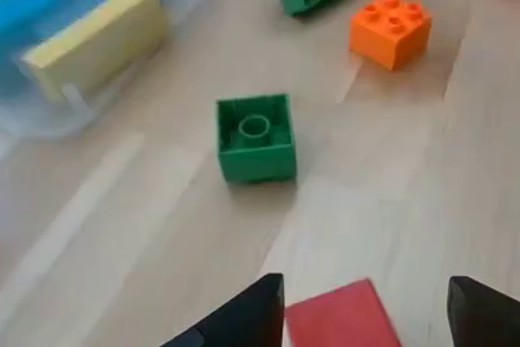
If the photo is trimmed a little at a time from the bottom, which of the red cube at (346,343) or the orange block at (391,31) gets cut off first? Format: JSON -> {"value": "the red cube"}
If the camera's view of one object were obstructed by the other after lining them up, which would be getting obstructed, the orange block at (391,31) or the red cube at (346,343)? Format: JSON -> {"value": "the orange block"}
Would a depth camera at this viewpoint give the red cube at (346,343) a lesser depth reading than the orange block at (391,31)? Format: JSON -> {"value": "yes"}
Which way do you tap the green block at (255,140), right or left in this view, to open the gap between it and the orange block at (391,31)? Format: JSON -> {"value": "left"}
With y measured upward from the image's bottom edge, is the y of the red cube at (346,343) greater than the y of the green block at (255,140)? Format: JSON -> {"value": "no"}
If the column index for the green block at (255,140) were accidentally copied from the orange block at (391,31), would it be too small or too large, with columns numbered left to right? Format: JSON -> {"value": "too large"}
